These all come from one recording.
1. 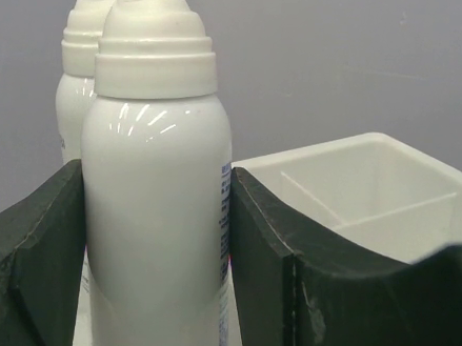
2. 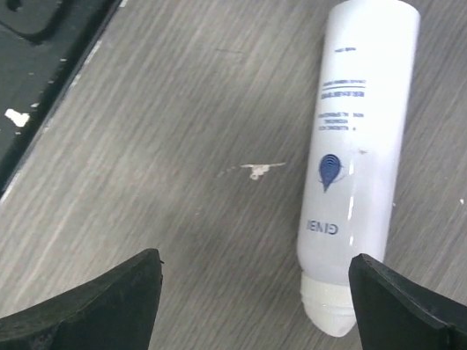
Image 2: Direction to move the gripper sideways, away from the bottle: left.
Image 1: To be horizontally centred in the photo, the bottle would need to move right.
